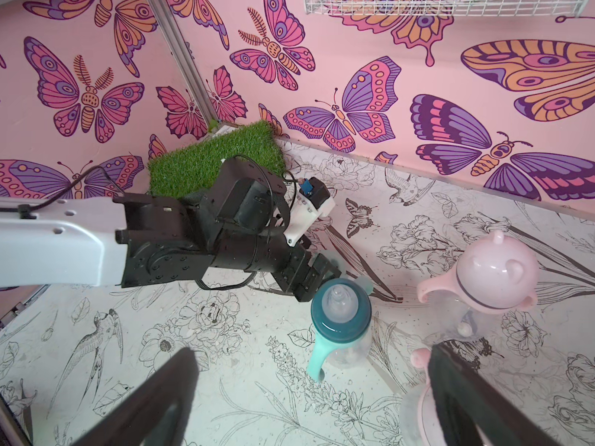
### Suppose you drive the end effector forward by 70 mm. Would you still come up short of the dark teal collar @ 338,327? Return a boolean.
True

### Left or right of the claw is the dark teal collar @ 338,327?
Right

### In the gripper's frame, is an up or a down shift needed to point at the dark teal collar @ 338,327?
Down

